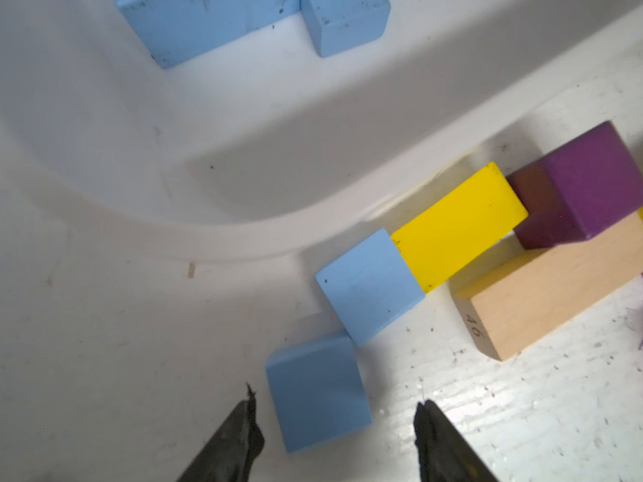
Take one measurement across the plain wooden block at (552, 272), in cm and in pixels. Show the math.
True size: about 2.6 cm
Edges: (539, 249), (576, 313)
Size in the image = sqrt((576 - 539)^2 + (313 - 249)^2) = 74 px
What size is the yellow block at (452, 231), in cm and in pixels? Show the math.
True size: about 4.8 cm
Edges: (407, 265), (511, 189)
Size in the image = sqrt((511 - 407)^2 + (265 - 189)^2) = 129 px
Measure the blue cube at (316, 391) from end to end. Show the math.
True size: about 3.0 cm
Edges: (274, 403), (361, 380)
Size in the image = sqrt((361 - 274)^2 + (403 - 380)^2) = 90 px
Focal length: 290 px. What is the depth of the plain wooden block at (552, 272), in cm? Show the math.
Depth = focal length * true size / size in the image = 290 * 2.6 / 74 = 10.2 cm
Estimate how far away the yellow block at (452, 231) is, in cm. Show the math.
Depth = focal length * true size / size in the image = 290 * 4.8 / 129 = 10.8 cm
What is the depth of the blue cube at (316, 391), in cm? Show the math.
Depth = focal length * true size / size in the image = 290 * 3.0 / 90 = 9.7 cm
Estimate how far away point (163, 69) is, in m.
0.114
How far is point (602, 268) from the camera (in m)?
0.107
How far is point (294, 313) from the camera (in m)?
0.113
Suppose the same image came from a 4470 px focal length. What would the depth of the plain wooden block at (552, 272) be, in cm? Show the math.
Depth = focal length * true size / size in the image = 4470 * 2.6 / 74 = 157.1 cm
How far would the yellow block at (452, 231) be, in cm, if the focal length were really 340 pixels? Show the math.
Depth = focal length * true size / size in the image = 340 * 4.8 / 129 = 12.7 cm
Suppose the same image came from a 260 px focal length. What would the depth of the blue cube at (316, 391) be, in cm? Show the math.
Depth = focal length * true size / size in the image = 260 * 3.0 / 90 = 8.7 cm
